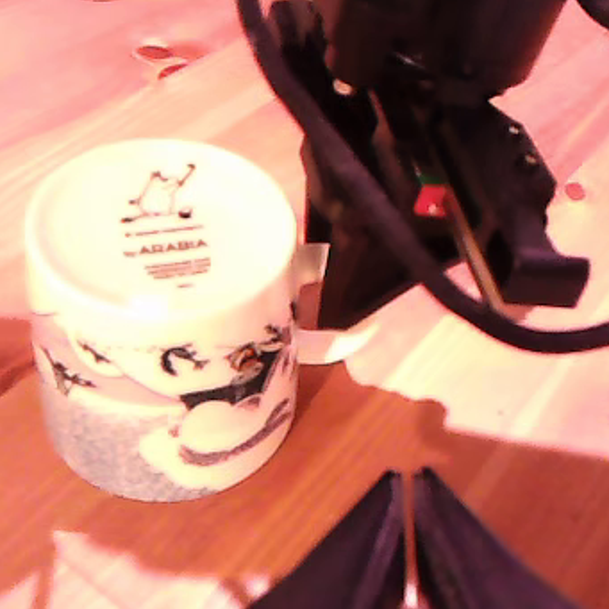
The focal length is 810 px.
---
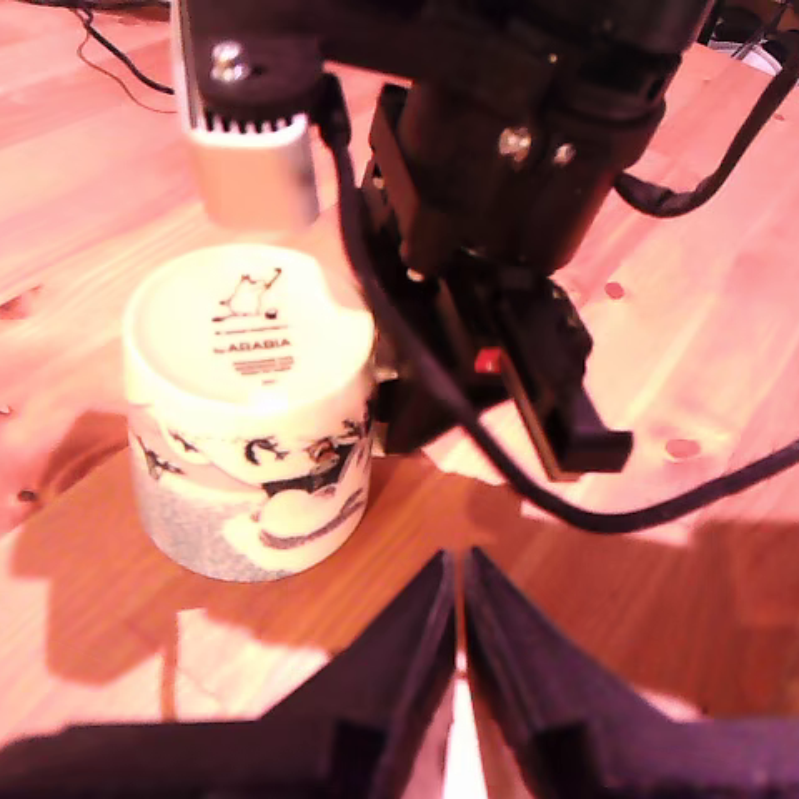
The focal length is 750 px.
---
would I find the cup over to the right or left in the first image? Left.
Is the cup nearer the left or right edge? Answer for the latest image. Left.
